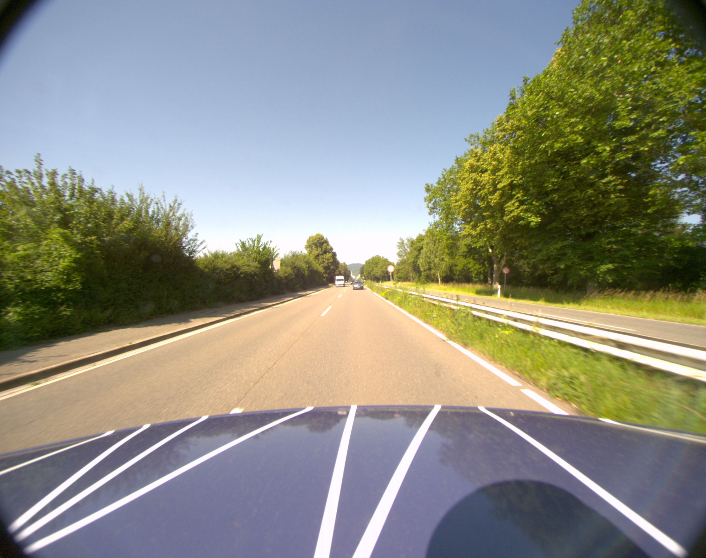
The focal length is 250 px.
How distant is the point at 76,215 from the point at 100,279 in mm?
2126

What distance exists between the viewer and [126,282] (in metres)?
9.34

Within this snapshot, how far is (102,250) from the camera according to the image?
27.0 feet

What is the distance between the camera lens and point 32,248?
7.02m

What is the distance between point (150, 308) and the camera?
1004 centimetres

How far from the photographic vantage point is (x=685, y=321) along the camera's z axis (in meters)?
10.7

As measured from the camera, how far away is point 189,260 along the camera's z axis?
41.5 ft

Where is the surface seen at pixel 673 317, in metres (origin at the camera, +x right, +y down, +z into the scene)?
(14.27, 1.59, 11.08)

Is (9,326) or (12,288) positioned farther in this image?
(12,288)

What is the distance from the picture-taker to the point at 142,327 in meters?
8.93

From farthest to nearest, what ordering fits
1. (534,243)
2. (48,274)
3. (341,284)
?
(341,284), (534,243), (48,274)

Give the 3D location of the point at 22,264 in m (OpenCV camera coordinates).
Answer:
(-8.93, -0.47, 6.67)

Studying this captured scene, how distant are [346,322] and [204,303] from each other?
8803mm

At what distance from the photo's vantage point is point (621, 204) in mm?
13368

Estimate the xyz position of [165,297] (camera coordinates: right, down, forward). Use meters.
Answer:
(-8.17, 0.68, 10.73)

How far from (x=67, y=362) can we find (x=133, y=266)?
5.90 meters

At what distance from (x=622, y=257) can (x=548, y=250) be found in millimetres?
3473

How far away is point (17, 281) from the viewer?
636 centimetres

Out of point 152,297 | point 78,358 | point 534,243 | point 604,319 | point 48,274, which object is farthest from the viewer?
point 534,243

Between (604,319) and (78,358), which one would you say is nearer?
(78,358)

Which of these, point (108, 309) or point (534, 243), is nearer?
point (108, 309)

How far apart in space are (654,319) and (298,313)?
16914mm

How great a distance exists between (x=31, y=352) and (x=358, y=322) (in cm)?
858
